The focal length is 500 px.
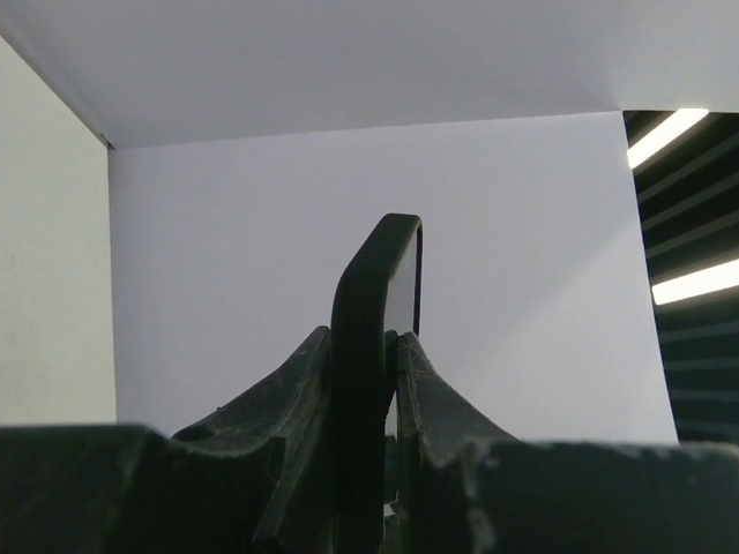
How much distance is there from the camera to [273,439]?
6.9 cm

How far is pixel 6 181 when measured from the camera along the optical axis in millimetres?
527

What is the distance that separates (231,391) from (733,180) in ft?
6.82

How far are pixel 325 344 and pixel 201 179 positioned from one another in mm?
815

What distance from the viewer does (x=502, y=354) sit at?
33.24 inches

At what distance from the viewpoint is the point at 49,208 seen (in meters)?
0.61

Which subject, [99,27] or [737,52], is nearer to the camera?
[99,27]

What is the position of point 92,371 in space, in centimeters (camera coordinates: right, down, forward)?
(-36.2, 12.4, 66.0)

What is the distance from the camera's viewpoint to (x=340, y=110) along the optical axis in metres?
0.84

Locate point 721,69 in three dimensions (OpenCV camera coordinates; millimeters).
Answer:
(589, -347, 813)

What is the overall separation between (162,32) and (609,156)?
0.79 meters

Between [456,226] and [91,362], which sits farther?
[456,226]

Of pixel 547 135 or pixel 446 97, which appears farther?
pixel 547 135

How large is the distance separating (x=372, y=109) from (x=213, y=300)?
1.355 ft

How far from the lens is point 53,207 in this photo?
61.8 centimetres

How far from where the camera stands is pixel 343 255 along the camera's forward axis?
856mm

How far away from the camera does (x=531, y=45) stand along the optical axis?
72.3 cm
